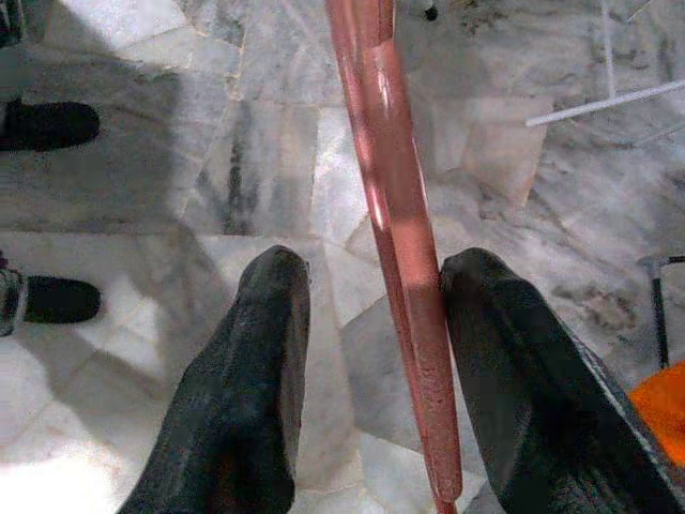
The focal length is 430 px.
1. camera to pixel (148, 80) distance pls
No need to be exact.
Roughly 0.76 m.
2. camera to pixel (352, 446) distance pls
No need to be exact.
Roughly 0.82 m.
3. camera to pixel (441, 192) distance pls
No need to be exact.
Roughly 0.93 m.
